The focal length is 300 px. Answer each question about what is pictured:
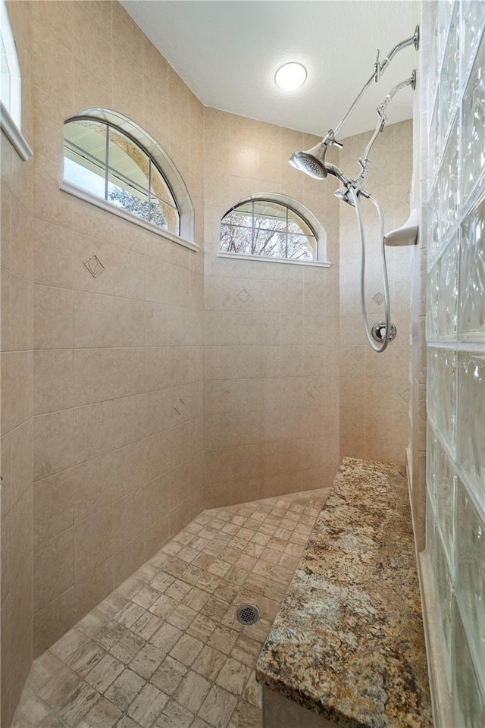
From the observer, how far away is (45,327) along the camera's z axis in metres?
1.37

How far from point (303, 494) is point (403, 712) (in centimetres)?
228

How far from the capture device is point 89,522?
1.57 metres

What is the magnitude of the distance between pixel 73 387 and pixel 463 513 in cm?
157

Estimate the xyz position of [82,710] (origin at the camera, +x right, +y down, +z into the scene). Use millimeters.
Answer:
(-604, 1303, 1139)

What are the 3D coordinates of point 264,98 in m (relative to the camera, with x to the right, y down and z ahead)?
(0.17, -2.02, 2.30)

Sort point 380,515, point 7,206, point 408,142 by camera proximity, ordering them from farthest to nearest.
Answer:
point 408,142
point 380,515
point 7,206

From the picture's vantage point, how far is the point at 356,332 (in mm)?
2855

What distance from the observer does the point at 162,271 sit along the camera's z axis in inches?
79.8

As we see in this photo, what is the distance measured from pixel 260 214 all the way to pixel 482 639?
9.52ft

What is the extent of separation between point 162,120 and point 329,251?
1684 mm

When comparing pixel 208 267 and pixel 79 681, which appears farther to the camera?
pixel 208 267

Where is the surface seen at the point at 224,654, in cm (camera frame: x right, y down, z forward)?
(-8, 129, 134)

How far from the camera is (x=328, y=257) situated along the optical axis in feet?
9.34

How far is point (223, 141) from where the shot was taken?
2.45m

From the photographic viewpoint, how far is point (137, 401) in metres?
1.86

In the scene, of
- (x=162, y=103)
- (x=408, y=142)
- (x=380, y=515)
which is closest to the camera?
(x=380, y=515)

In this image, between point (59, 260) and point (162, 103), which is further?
point (162, 103)

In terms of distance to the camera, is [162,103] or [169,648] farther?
[162,103]

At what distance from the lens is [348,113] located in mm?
1460

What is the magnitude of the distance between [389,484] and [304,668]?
1085mm

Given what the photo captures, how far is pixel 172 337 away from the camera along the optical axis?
2.13 meters

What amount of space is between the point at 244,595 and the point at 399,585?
105cm
